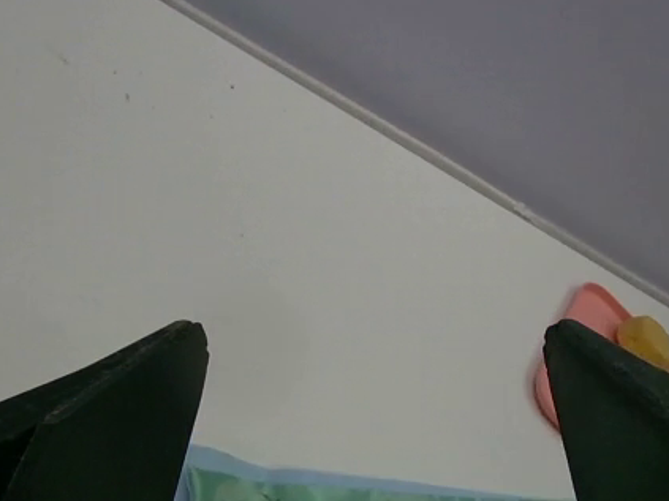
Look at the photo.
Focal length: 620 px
- How far back from the lens is the spot at (x=219, y=51), in mm?
- 594 mm
- What is the depth value of the spot at (x=653, y=283), in mm?
- 775 mm
- How much extra distance from the camera does the spot at (x=312, y=92) have compared with the spot at (x=152, y=353), in mm?
- 503 mm
- Which has the lower depth value, the spot at (x=660, y=225) or the spot at (x=457, y=302)?
- the spot at (x=457, y=302)
- what is distance of the spot at (x=562, y=304) to the camera
I need it in mm.
- 642 mm
